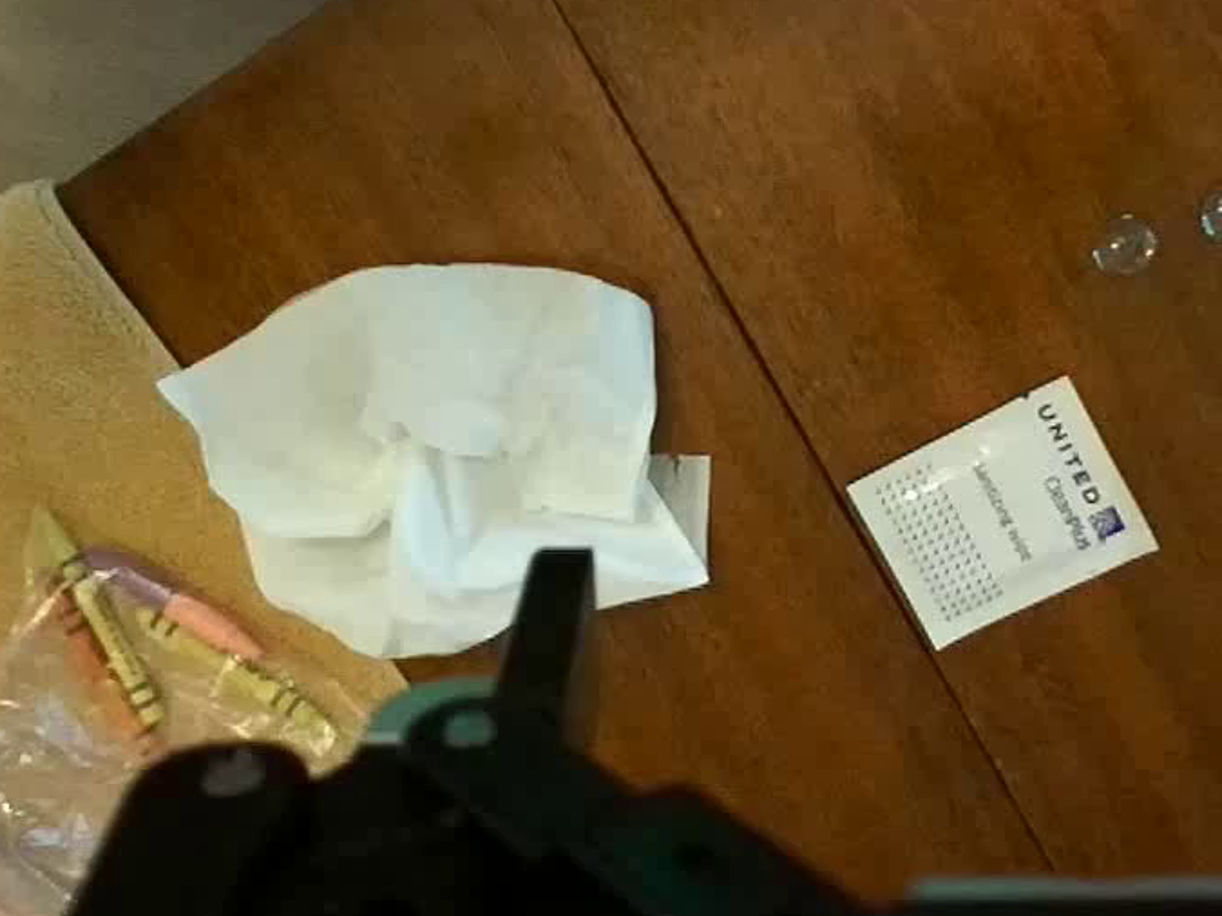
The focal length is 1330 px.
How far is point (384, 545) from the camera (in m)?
0.445
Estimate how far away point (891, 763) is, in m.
0.456
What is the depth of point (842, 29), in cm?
40.6
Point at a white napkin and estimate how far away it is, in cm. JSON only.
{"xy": [422, 413], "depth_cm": 42.1}
